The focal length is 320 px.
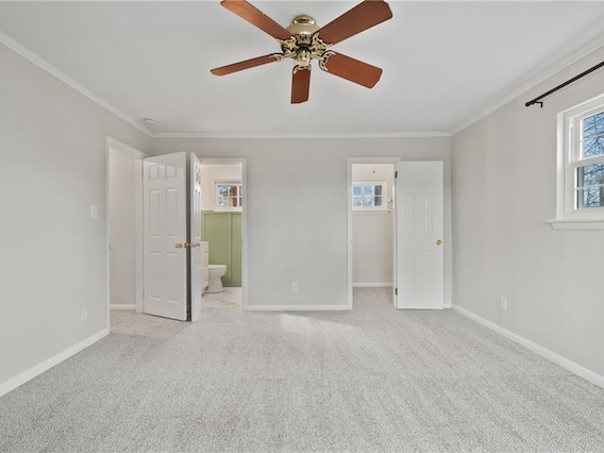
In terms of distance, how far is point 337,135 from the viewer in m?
4.39

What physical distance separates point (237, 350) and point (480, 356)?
6.92 ft

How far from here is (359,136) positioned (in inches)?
174

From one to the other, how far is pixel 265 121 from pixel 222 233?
8.52 ft

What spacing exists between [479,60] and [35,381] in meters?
4.08

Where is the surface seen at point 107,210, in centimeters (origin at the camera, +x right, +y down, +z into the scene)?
(-203, -17, 332)

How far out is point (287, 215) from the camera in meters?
4.39

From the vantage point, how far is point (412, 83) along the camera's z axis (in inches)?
113

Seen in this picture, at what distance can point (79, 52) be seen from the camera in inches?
90.9

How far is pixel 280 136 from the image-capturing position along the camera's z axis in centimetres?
437

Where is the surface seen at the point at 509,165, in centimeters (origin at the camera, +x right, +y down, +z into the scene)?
(204, -60, 319)

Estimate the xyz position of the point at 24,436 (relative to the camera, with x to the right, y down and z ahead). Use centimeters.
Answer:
(-149, 113, 170)

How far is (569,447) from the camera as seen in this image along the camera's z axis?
5.43ft

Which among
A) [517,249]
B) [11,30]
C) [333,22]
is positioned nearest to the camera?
[333,22]

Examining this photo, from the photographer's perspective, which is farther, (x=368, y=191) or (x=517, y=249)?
(x=368, y=191)

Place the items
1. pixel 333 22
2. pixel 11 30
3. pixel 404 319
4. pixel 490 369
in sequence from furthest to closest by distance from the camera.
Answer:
pixel 404 319, pixel 490 369, pixel 11 30, pixel 333 22

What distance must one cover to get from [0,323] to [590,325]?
4.09 meters

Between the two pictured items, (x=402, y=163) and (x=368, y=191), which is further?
(x=368, y=191)

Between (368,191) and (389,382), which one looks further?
(368,191)

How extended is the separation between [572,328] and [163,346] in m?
3.43

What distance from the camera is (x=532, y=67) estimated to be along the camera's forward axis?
103 inches

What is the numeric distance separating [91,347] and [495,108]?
183 inches

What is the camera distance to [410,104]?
11.1 feet
